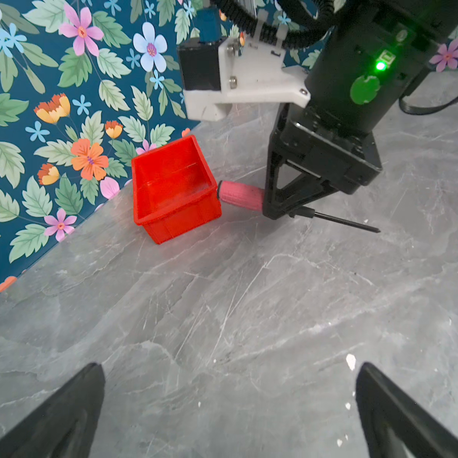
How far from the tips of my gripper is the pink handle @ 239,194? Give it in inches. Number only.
6.8
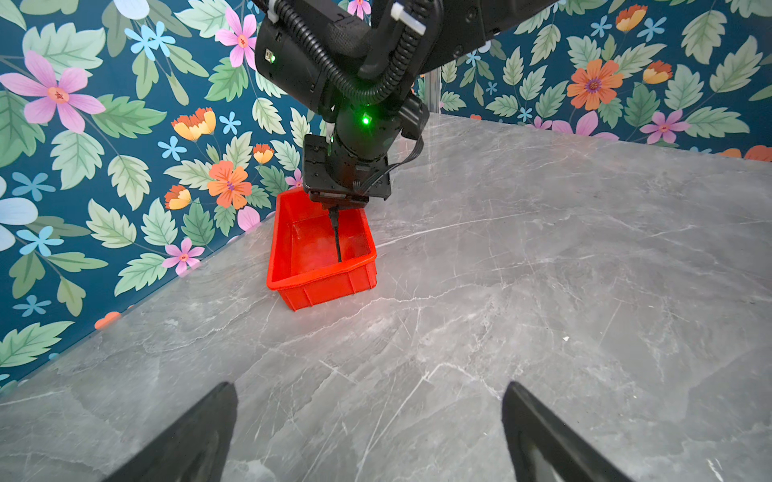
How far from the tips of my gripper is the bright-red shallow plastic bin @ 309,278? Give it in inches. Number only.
9.1
